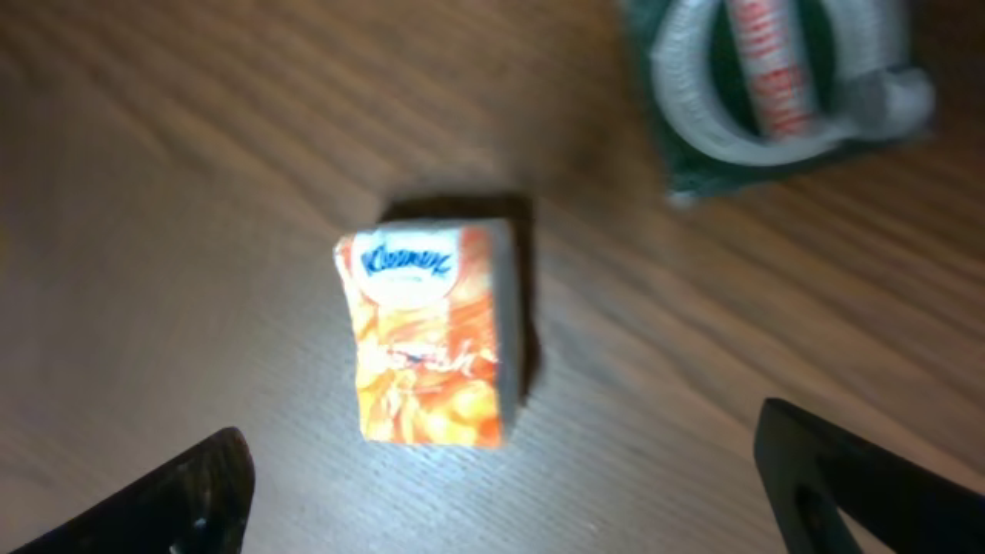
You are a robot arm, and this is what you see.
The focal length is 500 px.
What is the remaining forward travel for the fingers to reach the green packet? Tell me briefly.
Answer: 2.6 inches in the pointing direction.
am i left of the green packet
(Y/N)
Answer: Y
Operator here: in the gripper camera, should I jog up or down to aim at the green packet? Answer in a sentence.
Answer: Move the hand up.
